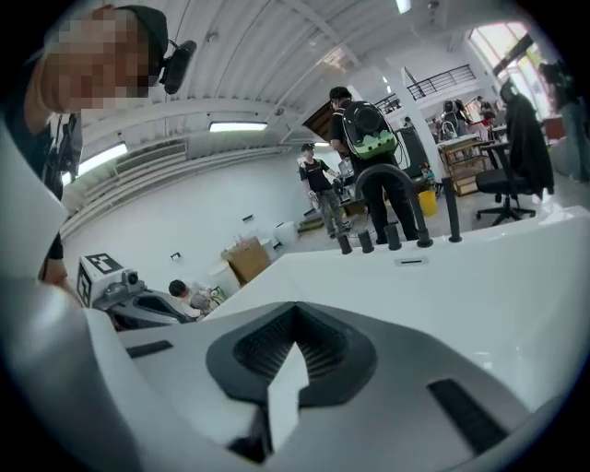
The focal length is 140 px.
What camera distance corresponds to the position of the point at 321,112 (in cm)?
213.7

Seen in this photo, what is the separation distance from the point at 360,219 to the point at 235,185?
7.728 ft

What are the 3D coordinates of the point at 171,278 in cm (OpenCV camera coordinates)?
(-189.2, 69.7, 167.1)

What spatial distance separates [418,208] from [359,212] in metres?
2.192

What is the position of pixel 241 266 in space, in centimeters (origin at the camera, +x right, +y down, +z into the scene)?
(-73.9, 45.5, 180.3)

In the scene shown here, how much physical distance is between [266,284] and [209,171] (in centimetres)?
257.9

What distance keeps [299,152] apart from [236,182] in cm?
229.4

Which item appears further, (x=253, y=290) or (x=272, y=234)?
(x=272, y=234)

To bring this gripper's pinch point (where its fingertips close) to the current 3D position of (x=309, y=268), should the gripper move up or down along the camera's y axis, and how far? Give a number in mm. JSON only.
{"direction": "down", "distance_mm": 91}

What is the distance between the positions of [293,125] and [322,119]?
2.031ft

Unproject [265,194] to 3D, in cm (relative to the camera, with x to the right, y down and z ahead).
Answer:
(-66.4, -86.8, 295.9)

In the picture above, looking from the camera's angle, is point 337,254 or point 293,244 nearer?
point 337,254

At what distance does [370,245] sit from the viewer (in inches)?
15.46

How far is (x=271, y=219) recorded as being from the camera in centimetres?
299.2

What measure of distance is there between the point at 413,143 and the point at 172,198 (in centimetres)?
390.9

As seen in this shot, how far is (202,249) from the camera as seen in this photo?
6.739 ft

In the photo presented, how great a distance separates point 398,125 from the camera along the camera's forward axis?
3.729 meters

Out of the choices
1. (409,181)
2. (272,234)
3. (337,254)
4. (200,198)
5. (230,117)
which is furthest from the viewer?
(272,234)

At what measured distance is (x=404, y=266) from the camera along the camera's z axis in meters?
0.302

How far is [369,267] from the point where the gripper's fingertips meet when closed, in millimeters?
352

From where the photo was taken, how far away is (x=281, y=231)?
2793 millimetres

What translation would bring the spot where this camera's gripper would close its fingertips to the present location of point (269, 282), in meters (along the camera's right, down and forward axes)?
(-0.112, 0.174, 0.512)

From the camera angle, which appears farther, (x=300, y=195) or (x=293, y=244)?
(x=300, y=195)

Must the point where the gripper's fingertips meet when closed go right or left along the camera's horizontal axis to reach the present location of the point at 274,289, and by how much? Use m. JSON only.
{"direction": "left", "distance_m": 0.089}

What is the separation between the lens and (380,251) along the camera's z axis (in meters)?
0.375

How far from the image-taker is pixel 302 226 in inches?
125.45

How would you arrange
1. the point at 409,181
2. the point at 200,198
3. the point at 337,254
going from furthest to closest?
the point at 200,198 → the point at 337,254 → the point at 409,181
